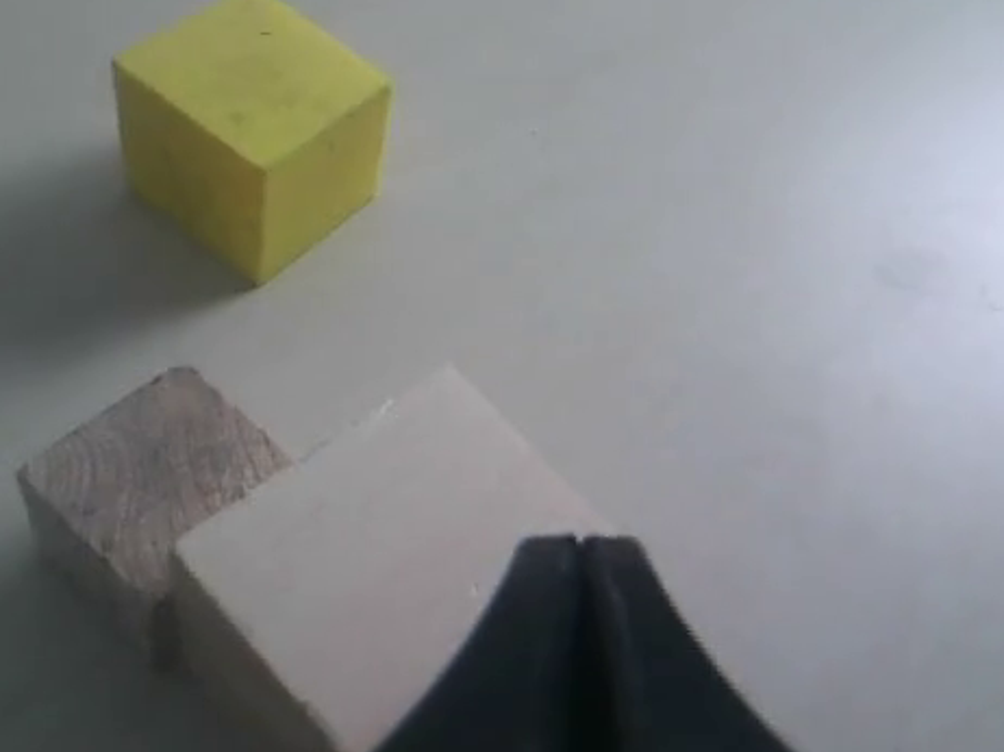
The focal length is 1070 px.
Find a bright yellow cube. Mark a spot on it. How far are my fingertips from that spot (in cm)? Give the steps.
Where the fingertips would meet: pixel (593, 617), depth ~ 12.0 cm
Bright yellow cube: pixel (253, 124), depth ~ 31.4 cm
Ahead = object depth - fingertip depth = 31.4 - 12.0 = 19.4 cm
Right of the fingertips ~ -9.7 cm
Down from the fingertips ~ -9.3 cm
Total distance = sqrt(ahead**2 + right**2 + down**2) = sqrt(19.4**2 + (-9.7)**2 + (-9.3)**2) = 23.6 cm
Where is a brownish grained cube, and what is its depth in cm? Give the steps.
Pixel: (144, 479)
Opposite edges: (82, 588), (249, 417)
Size in the image = sqrt((249 - 82)**2 + (588 - 417)**2) = 239 px
Physical size ~ 5.9 cm
Depth = focal length * physical size / size in the image = 1070 * 5.9 / 239 = 26.4 cm
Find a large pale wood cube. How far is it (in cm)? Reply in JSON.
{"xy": [370, 559], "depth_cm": 23.6}
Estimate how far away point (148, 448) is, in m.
0.263
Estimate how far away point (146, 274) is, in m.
0.348
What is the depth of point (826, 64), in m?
0.511
